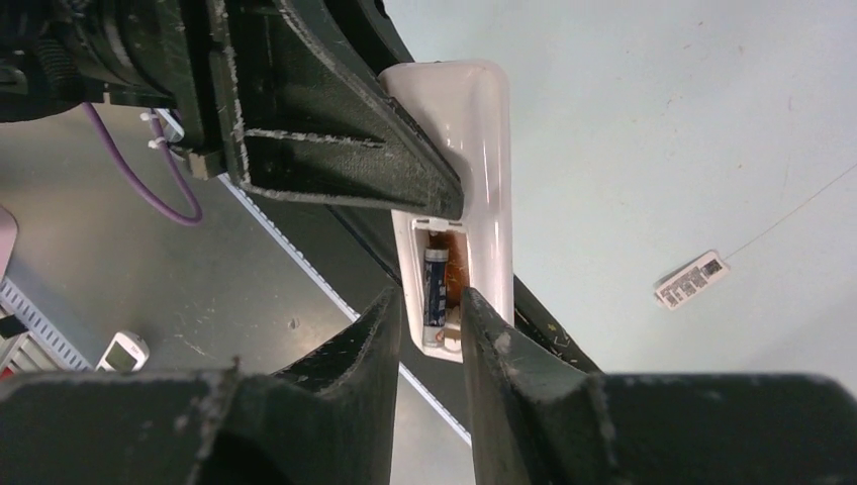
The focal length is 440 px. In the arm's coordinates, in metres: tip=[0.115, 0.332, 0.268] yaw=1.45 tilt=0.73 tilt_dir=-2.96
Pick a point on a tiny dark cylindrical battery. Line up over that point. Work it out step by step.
Tiny dark cylindrical battery: pixel (436, 257)
Spot straight below the gripper: (451, 271)
Error right in the image ~ -0.006 m
Error up in the image ~ 0.006 m
Image right, in the arm's axes = (cos(yaw), sin(yaw)) = (cos(1.45), sin(1.45)) = (0.121, 0.993)
Image up, in the arm's axes = (-sin(yaw), cos(yaw)) = (-0.993, 0.121)
Move = error right * image right + error up * image up = -0.006 * (0.121, 0.993) + 0.006 * (-0.993, 0.121) = (-0.007, -0.005) m
Goal = tip + move = (0.115, 0.332) + (-0.007, -0.005) = (0.108, 0.327) m
Distance to move = sqrt((-0.007)**2 + (-0.005)**2) = 0.009 m
Already lined up (within 0.02 m)? 0.009 < 0.02, so yes
